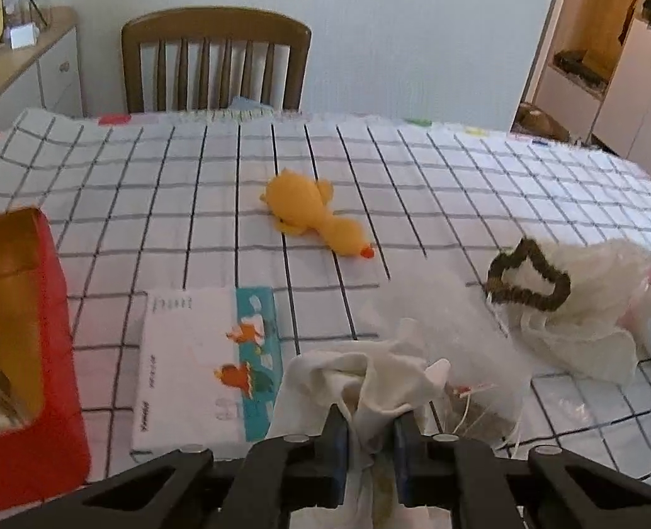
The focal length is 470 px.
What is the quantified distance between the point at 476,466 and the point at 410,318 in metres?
0.238

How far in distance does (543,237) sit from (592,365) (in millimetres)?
176

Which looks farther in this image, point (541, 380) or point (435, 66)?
point (435, 66)

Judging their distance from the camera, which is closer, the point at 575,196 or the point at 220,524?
the point at 220,524

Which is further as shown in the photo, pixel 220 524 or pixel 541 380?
pixel 541 380

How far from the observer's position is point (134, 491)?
0.255ft

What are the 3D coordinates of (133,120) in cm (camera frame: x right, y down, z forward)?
(-24.0, -18.1, 53.6)

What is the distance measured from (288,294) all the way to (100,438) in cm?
16.5

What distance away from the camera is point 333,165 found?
1.594ft

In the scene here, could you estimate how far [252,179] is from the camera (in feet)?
1.476

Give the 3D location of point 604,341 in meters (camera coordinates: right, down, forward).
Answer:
(0.201, 0.053, 0.296)

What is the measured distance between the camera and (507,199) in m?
0.481

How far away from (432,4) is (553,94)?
2083 mm

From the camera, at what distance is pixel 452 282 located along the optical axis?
0.335 m

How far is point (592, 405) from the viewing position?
28.3 cm

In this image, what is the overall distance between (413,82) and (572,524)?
4.448 feet

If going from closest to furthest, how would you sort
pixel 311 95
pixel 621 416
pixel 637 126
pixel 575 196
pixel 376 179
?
pixel 621 416
pixel 376 179
pixel 575 196
pixel 311 95
pixel 637 126

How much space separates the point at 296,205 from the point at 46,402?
0.834 feet

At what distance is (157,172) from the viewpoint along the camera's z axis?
44.5 centimetres

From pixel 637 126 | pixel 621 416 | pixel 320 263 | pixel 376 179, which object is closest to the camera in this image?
pixel 621 416

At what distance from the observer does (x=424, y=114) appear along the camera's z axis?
1348 millimetres

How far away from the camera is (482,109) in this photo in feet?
4.507

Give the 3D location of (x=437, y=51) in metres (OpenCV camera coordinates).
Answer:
(0.303, -0.610, 1.220)
